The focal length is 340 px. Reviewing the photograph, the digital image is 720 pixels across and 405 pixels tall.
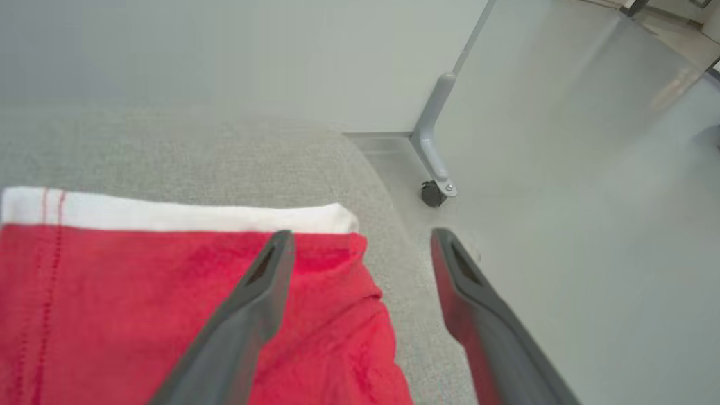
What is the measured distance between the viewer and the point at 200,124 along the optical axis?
0.26 m

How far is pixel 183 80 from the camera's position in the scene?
0.58m

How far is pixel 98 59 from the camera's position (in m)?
0.51

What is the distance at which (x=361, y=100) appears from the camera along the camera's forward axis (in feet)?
2.48

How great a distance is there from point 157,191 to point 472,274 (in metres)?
0.19

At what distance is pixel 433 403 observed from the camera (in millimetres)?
180

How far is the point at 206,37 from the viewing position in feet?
1.78

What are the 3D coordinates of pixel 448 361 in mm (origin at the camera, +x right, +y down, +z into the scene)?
(52, 93, 200)

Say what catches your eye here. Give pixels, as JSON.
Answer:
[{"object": "white band", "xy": [181, 218]}, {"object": "red garment", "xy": [112, 352]}]

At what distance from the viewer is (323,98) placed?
71.6 cm

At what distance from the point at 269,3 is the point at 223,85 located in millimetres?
166

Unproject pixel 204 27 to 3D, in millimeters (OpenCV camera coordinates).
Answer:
(-244, -275, 529)

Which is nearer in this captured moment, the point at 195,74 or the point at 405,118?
the point at 195,74

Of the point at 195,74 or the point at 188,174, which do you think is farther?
the point at 195,74

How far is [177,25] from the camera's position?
0.51 m

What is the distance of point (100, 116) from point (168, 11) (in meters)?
0.36

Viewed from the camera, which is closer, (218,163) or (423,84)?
(218,163)

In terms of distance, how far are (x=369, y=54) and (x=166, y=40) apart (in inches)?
14.04
